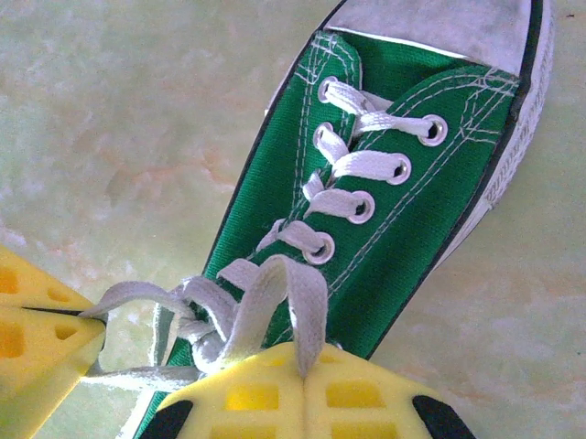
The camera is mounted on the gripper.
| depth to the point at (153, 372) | 0.096 metres |
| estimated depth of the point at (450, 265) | 0.136 metres |
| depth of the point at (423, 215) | 0.110 metres |
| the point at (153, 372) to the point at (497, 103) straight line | 0.127 metres |
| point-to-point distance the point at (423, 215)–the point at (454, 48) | 0.052 metres |
